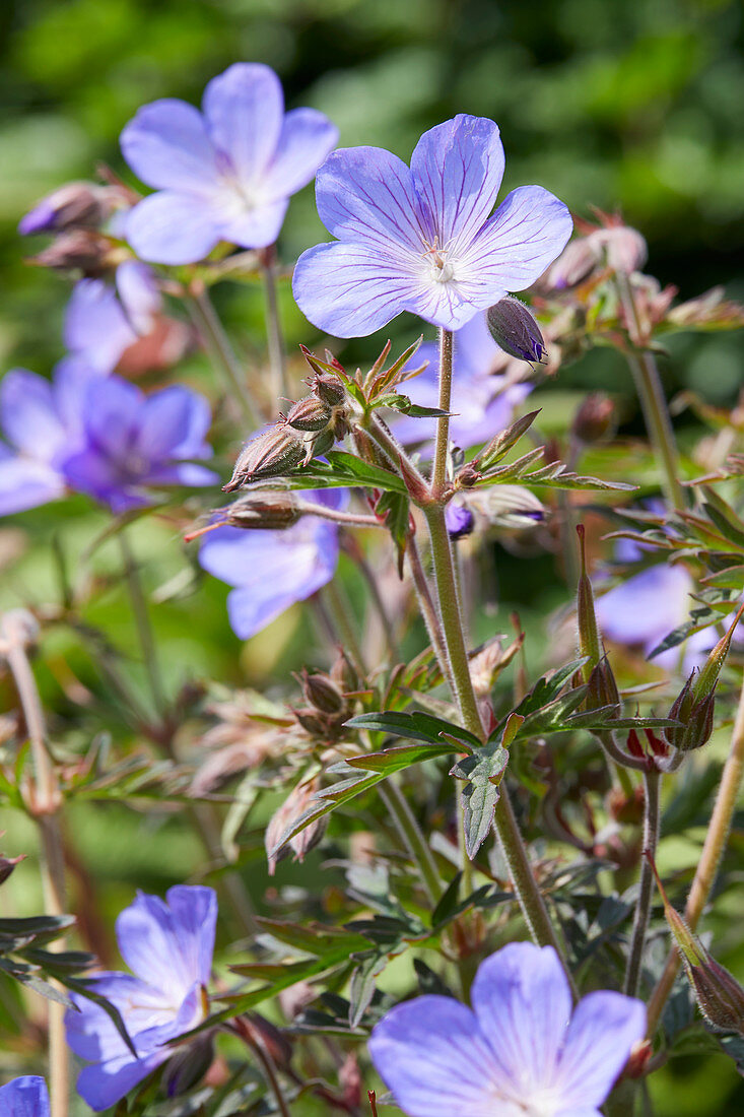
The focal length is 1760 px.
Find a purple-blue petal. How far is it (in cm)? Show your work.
Location: (459, 176)
Edges: (452, 242), (465, 115)
Span in the image = √((465 − 452)² + (242 − 115)²) = 128 px
True span ≈ 1.9 cm
Depth = focal length × true span ÷ span in the image = 1760 × 1.9 ÷ 128 = 26.1 cm
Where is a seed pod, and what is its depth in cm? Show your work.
Location: (266, 457)
Edges: (222, 486), (297, 438)
Span in the image = √((297 − 222)² + (486 − 438)²) = 89 px
True span ≈ 1.3 cm
Depth = focal length × true span ÷ span in the image = 1760 × 1.3 ÷ 89 = 25.7 cm
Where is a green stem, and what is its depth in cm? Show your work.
Location: (652, 397)
Edges: (620, 274), (678, 506)
Span in the image = √((678 − 620)² + (506 − 274)²) = 239 px
True span ≈ 4.8 cm
Depth = focal length × true span ÷ span in the image = 1760 × 4.8 ÷ 239 = 35.3 cm
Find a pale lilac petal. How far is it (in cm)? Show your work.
Location: (523, 1012)
Edges: (517, 942), (529, 1096)
Span in the image = √((529 − 517)² + (1096 − 942)²) = 154 px
True span ≈ 2.1 cm
Depth = focal length × true span ÷ span in the image = 1760 × 2.1 ÷ 154 = 24.0 cm
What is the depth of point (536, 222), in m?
0.256
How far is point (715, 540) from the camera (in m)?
0.292
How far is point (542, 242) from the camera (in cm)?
25.4
